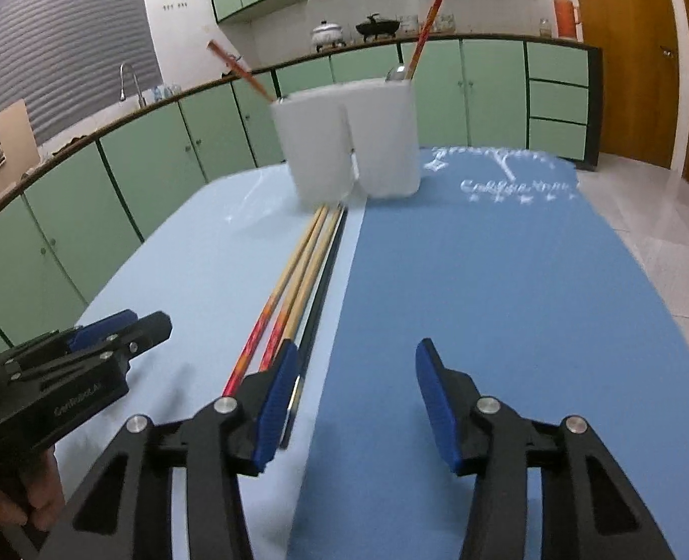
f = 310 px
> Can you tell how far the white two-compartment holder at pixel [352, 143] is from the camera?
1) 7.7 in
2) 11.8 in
2) 11.8 in
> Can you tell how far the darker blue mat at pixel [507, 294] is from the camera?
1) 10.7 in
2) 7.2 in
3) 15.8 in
2) 7.2 in
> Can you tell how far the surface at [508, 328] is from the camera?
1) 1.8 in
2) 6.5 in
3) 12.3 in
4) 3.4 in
2) 6.5 in
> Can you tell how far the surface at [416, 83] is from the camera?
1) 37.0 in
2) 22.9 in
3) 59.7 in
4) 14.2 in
3) 59.7 in
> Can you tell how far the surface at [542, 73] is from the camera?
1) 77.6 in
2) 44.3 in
2) 44.3 in
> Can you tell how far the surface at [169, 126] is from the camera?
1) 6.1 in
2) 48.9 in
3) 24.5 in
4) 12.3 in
2) 48.9 in
